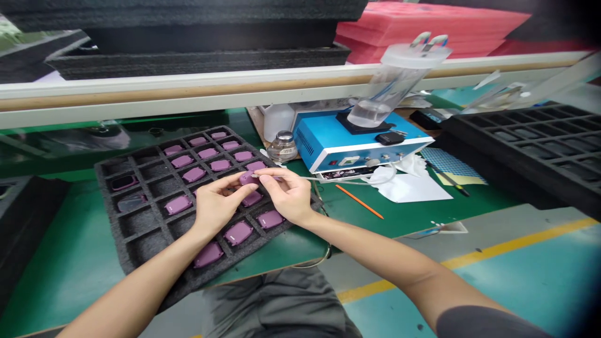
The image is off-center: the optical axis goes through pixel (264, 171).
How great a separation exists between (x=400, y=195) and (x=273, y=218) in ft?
1.061

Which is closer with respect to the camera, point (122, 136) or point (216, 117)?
point (216, 117)

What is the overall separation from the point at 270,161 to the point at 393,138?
26.3cm

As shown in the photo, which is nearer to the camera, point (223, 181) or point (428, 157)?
point (223, 181)

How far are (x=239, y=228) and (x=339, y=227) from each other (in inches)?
6.99

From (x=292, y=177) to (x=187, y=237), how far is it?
19.5cm

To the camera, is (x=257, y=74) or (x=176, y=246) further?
(x=257, y=74)

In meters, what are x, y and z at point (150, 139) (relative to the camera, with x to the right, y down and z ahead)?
(-0.602, -0.227, 0.802)

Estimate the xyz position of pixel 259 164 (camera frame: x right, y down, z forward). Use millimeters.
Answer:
(-12, -23, 390)

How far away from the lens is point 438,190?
38.3 cm

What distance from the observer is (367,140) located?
1.052ft

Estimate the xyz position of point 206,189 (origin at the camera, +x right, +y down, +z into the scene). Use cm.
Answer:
(-9.1, 3.8, 23.9)

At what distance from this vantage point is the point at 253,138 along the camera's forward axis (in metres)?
0.530

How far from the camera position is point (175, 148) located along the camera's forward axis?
16.71 inches

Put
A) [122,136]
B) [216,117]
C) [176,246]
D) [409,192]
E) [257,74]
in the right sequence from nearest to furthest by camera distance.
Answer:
1. [176,246]
2. [257,74]
3. [409,192]
4. [216,117]
5. [122,136]

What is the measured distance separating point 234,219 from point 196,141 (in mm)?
322

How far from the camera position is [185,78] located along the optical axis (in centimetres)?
22.6

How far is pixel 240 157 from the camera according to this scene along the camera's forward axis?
40.4 cm

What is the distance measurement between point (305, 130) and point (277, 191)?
0.219m

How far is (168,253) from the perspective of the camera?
209 millimetres

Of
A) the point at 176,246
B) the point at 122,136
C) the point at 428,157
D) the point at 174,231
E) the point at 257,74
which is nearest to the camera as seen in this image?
the point at 176,246

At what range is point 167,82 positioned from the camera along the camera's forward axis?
225 millimetres

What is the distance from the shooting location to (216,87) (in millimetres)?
238
